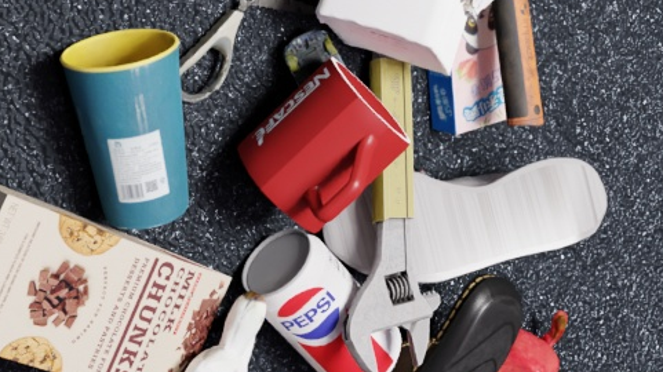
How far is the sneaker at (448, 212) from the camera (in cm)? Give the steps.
Edge pixels: (335, 254), (600, 178)
Physical size across the view ≈ 22.7 cm
Apparent size = √((600 − 335)² + (254 − 178)²) = 276 px
Focal length ≈ 1260 px
Distance = focal length × physical size / apparent size = 1260 × 22.7 / 276 = 103.6 cm
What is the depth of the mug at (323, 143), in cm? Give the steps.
Edge pixels: (267, 199), (375, 96)
Physical size across the view ≈ 10.7 cm
Apparent size = √((375 − 267)² + (199 − 96)²) = 149 px
Distance = focal length × physical size / apparent size = 1260 × 10.7 / 149 = 90.5 cm
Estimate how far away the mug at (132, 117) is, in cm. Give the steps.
Edge pixels: (112, 31), (168, 224)
Physical size across the view ≈ 13.6 cm
Apparent size = √((168 − 112)² + (224 − 31)²) = 201 px
Distance = focal length × physical size / apparent size = 1260 × 13.6 / 201 = 85.3 cm
